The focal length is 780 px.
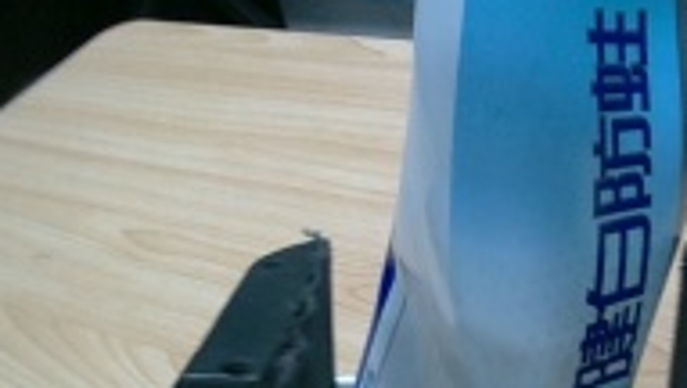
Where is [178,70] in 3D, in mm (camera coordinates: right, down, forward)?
(-97, -73, 489)

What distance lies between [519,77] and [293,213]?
28.7 centimetres

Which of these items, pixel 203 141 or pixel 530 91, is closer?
pixel 530 91

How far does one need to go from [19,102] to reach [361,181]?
248mm

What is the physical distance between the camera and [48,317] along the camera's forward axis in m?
0.341

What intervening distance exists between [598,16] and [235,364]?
1.88 inches

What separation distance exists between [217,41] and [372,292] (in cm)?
25.2

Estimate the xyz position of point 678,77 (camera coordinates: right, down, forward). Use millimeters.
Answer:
(34, -12, 76)

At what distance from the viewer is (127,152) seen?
1.410ft

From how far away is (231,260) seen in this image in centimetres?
34.1

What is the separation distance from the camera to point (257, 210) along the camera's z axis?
364mm

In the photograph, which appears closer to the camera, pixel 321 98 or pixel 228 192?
pixel 228 192

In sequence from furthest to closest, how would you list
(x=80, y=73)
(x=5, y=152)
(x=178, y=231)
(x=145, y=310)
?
(x=80, y=73) > (x=5, y=152) > (x=178, y=231) > (x=145, y=310)

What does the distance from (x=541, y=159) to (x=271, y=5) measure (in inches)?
62.08

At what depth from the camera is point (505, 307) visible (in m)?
0.078

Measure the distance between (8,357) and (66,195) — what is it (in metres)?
0.105

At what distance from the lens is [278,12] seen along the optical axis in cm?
160.1

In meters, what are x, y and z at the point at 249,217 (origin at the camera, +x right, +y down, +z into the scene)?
(-0.041, 0.011, 0.362)

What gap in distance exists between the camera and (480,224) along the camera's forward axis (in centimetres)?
7.6

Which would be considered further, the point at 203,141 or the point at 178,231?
the point at 203,141

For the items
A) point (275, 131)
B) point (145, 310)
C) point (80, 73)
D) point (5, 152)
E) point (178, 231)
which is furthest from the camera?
point (80, 73)

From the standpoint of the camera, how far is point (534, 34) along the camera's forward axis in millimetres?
72

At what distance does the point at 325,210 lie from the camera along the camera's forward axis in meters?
0.353
